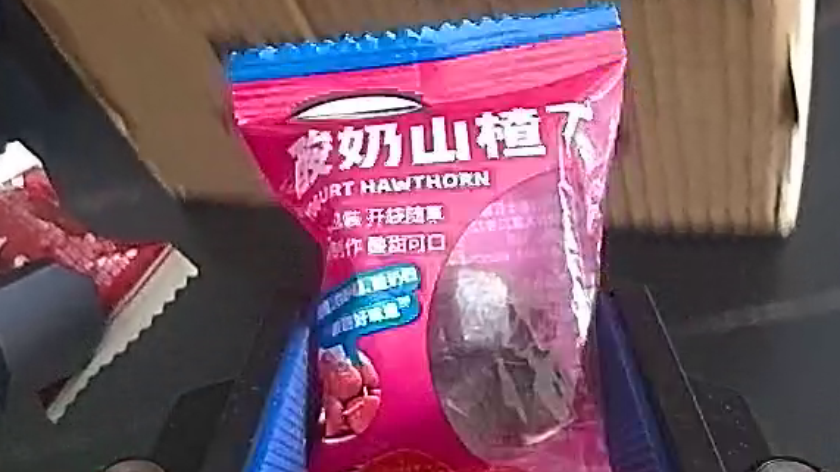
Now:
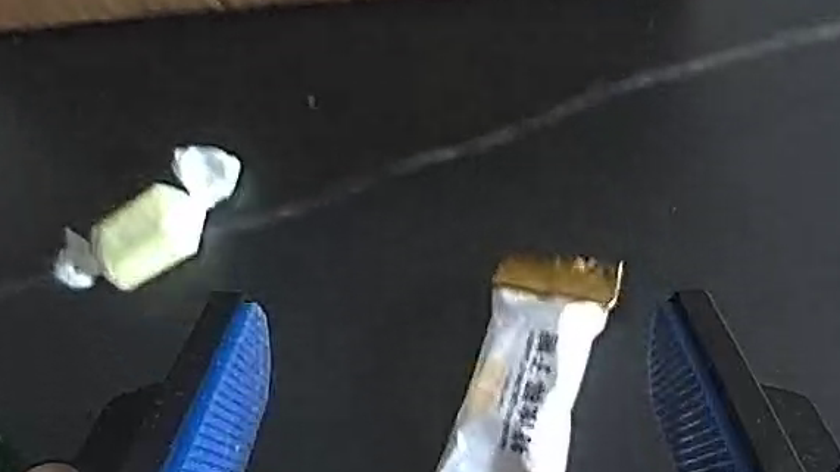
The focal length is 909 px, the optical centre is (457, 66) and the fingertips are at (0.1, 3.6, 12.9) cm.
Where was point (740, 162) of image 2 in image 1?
[793, 394]
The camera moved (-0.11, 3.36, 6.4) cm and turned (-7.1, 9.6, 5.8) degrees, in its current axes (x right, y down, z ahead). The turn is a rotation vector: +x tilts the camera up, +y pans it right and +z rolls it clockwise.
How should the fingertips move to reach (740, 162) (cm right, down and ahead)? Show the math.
Same point in image 1: (793, 394)
Lens distortion: too large to triangulate
Estimated depth ≈ 19.6 cm
Right of the camera ≈ 6.3 cm
Down from the camera ≈ 2.2 cm
Offset = (right, down, depth) - fingertips = (6.3, 2.2, 19.6) - (0.1, 3.6, 12.9) = (6.2, -1.4, 6.7) cm
Would the fingertips close on that exact spot? no
